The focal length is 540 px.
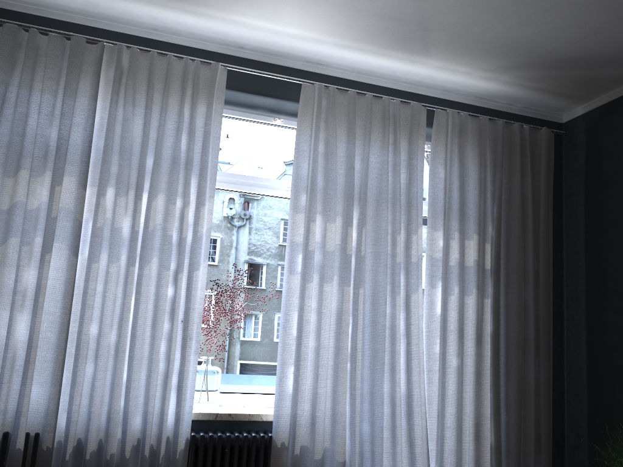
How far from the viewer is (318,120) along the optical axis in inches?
125

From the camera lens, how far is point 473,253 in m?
3.39

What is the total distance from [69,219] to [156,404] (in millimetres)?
1050

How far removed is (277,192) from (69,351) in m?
1.53

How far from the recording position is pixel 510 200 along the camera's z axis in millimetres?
3549

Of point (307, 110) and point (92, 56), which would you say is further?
point (307, 110)

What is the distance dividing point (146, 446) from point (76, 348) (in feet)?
1.95

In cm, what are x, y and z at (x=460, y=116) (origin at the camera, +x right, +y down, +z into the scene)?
(97, -82, 352)

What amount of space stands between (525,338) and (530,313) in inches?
6.4

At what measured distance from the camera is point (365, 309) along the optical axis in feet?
10.3

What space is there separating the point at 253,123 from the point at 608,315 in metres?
2.58

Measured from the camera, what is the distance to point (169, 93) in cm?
298

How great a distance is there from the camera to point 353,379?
119 inches

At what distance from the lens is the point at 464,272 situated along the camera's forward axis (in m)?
3.34

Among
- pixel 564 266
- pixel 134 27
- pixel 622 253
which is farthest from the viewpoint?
pixel 564 266

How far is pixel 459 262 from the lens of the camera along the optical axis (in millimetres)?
3377

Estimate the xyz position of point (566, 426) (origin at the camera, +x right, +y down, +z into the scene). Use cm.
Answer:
(172, 125, 364)

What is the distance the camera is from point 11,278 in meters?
2.67

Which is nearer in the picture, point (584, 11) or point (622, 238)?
point (584, 11)

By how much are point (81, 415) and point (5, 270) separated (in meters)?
0.81

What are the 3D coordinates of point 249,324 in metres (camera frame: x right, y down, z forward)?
(-0.39, 0.51, 3.33)

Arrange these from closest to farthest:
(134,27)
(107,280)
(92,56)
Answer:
(107,280) < (92,56) < (134,27)

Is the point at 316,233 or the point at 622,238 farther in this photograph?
the point at 622,238
